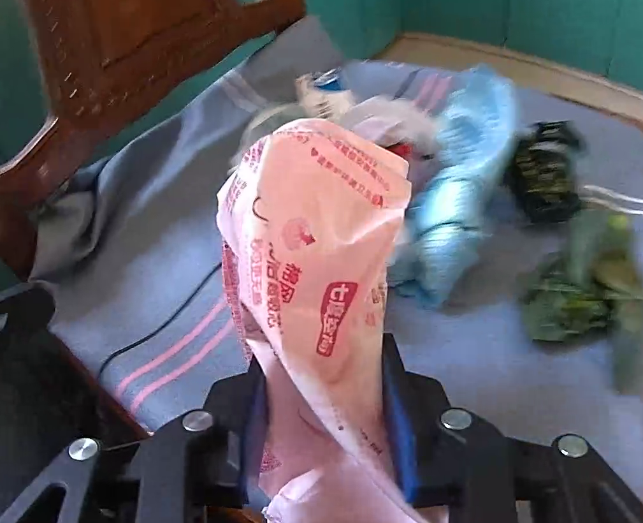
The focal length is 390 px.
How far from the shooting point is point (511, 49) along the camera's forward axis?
1220 millimetres

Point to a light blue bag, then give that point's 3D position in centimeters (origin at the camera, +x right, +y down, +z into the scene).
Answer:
(468, 178), at (7.1, -4.0, 17.9)

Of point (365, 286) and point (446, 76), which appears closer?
point (365, 286)

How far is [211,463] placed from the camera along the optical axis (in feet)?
0.230

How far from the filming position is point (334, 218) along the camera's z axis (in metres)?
0.100

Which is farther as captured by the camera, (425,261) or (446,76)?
(446,76)

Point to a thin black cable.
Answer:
[170,319]

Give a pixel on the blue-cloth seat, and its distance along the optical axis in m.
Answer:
(181, 242), 0.251 m

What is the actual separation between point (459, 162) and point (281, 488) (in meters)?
0.166

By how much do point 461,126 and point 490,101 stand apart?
2.3 centimetres

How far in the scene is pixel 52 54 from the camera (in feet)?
0.632

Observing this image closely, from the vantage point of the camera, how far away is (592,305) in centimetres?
15.1

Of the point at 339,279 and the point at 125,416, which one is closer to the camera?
the point at 339,279

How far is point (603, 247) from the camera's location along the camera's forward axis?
151 millimetres

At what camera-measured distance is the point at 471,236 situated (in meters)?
0.171

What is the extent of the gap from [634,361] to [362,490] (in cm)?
15.1

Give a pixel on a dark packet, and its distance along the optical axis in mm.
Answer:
(543, 172), 188 mm

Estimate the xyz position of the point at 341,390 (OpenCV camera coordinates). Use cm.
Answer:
(0.5, 3.3, 9.7)

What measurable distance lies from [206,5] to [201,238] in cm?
21.5

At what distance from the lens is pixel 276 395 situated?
0.100 m

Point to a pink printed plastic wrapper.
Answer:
(315, 242)

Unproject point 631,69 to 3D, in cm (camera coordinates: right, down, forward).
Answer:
(113.7, -69.1, 96.6)
